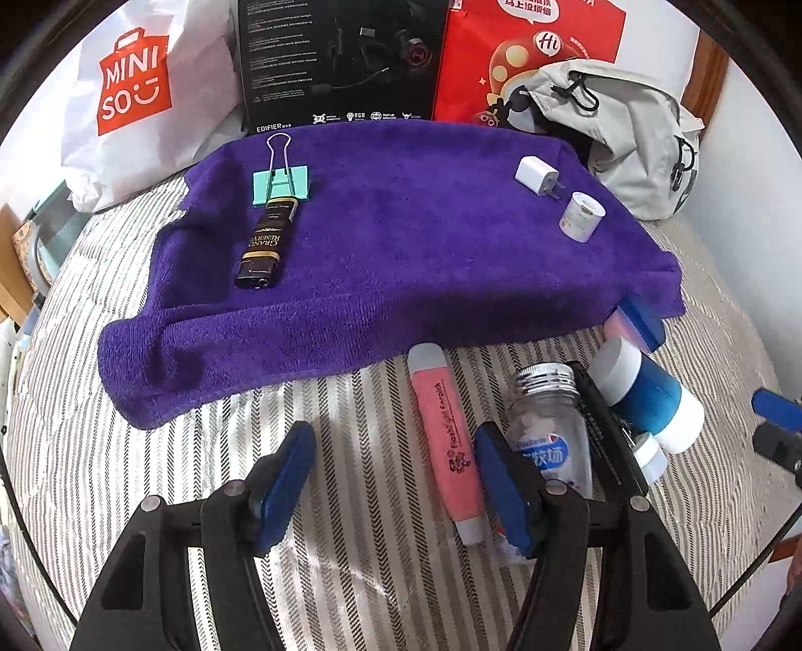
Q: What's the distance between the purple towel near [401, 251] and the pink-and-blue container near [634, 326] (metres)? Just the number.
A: 0.144
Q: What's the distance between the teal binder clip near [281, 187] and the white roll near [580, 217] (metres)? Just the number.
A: 0.222
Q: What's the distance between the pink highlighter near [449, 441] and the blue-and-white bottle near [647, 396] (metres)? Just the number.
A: 0.102
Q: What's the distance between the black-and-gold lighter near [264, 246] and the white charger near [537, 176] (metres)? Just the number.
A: 0.225
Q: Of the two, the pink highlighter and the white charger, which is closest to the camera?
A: pink highlighter
